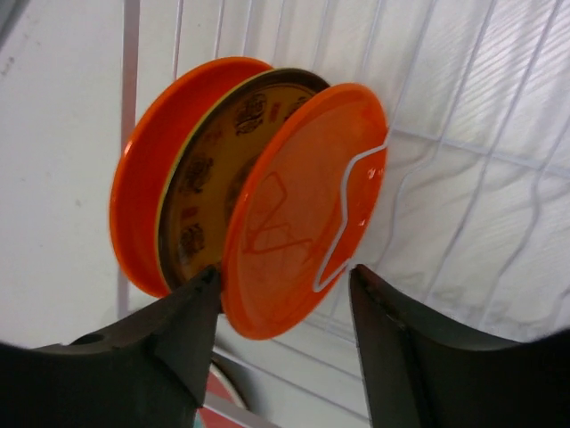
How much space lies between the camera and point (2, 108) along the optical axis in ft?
1.187

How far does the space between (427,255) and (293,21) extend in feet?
0.631

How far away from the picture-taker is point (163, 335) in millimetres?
78

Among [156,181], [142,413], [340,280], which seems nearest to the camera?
[142,413]

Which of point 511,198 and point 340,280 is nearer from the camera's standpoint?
point 511,198

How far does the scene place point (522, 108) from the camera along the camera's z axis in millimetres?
212

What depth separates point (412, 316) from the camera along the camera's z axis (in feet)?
0.289

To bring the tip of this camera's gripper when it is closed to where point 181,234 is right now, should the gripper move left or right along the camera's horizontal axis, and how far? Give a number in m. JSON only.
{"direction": "left", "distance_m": 0.049}

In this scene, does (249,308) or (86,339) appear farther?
(249,308)

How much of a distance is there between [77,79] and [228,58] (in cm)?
22.9

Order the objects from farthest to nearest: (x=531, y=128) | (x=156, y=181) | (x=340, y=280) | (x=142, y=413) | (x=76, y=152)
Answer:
(x=76, y=152) → (x=340, y=280) → (x=531, y=128) → (x=156, y=181) → (x=142, y=413)

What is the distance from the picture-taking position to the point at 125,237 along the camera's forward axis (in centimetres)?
15.9

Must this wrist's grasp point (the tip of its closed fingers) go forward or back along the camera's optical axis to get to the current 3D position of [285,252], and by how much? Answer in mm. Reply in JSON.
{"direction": "forward", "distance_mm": 36}

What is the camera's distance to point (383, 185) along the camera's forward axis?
0.837ft

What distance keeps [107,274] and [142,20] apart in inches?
10.22

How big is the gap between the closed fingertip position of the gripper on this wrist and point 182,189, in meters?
0.058

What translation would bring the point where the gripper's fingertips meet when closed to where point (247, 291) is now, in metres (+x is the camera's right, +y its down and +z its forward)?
(-0.017, 0.011, 0.013)

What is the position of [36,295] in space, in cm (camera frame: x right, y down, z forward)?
(-32.5, 10.1, 44.4)

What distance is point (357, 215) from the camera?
0.774 ft

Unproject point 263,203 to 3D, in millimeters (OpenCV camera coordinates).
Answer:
(-11, -5, 151)

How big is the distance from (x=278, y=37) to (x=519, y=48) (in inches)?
6.02

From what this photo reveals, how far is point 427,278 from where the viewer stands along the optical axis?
265 millimetres

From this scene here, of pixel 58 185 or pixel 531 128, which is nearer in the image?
pixel 531 128

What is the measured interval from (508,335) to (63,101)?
0.434 metres

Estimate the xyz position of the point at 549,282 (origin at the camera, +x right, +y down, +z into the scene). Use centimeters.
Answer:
(17.8, 4.5, 23.6)

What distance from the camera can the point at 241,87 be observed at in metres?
0.155

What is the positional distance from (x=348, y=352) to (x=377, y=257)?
0.097m
